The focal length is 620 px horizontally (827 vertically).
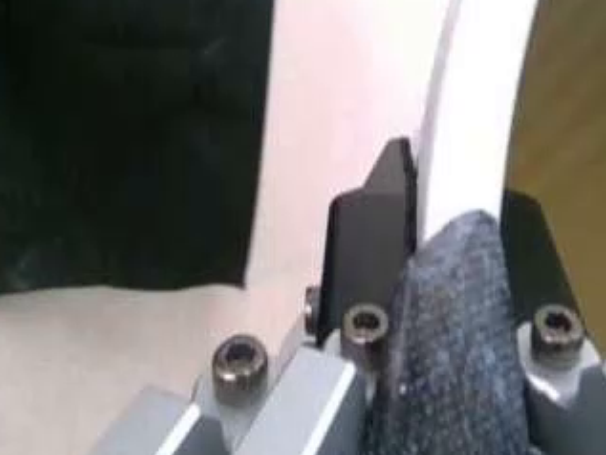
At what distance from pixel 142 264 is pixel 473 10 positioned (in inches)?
13.20

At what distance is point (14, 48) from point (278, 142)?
205mm

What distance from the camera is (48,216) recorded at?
373 millimetres

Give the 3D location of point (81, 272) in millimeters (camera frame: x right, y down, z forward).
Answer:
(-134, 20, 396)

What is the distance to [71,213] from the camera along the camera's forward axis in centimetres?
37.7

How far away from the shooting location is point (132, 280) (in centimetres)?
40.8

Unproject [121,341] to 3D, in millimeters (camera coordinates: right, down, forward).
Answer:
(-126, 59, 455)

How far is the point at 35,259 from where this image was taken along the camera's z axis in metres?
0.38

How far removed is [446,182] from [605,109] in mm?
115

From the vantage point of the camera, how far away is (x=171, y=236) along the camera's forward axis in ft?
1.31

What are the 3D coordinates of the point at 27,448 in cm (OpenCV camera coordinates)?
(-18.0, 10.9, 43.6)

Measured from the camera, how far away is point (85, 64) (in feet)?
1.12

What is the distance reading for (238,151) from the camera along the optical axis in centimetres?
39.2

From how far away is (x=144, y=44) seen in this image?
13.64 inches

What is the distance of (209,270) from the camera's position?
1.369 ft
